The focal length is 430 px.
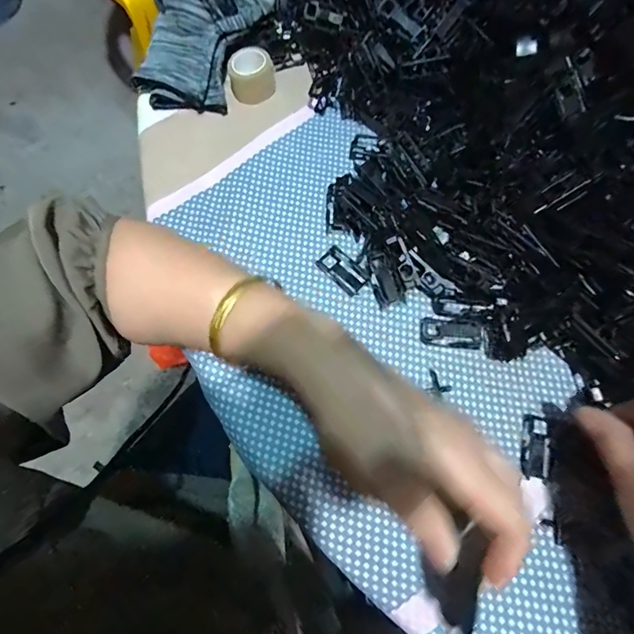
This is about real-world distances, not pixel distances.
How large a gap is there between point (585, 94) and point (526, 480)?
10.09 inches

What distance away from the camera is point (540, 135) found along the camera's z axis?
0.957 ft

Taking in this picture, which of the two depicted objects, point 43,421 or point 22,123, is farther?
point 22,123

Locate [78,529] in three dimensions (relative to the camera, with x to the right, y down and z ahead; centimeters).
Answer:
(-13.1, 11.7, 23.6)

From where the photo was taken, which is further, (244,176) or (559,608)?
(244,176)

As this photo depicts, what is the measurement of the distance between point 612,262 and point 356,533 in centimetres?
22.8

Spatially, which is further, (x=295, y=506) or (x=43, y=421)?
(x=295, y=506)

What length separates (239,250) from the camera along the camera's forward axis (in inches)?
12.67

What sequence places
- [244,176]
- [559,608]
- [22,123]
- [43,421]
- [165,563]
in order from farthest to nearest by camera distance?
[22,123]
[165,563]
[244,176]
[559,608]
[43,421]

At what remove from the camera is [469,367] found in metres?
0.29

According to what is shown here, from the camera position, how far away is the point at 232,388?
0.934 ft

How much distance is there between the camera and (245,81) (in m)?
0.36

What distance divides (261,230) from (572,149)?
21.9 cm

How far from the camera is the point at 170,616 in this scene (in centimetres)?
36.6

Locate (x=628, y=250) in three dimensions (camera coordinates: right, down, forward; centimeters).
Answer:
(19.0, -4.1, 26.2)

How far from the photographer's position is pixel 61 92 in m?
1.59

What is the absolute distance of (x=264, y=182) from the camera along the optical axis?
0.34 metres

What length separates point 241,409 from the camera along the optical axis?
280 millimetres

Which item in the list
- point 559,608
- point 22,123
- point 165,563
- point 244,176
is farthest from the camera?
point 22,123

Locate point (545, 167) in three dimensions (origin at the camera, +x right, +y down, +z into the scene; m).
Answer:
(0.154, -0.101, 0.288)

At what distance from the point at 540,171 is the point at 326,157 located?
16.2 centimetres

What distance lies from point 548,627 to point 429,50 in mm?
383

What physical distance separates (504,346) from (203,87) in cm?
31.5
